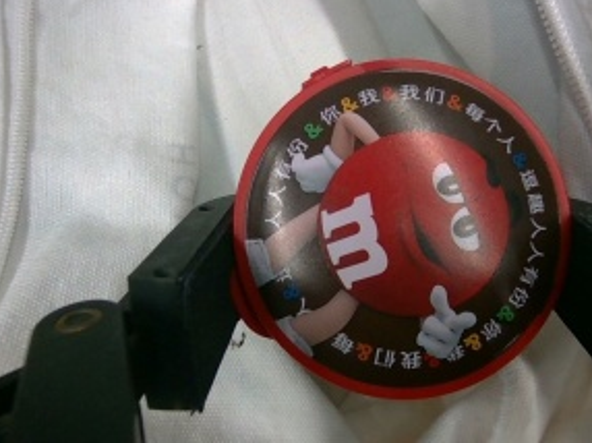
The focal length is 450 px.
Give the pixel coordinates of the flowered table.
I can't see the flowered table here.
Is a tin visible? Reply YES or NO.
YES.
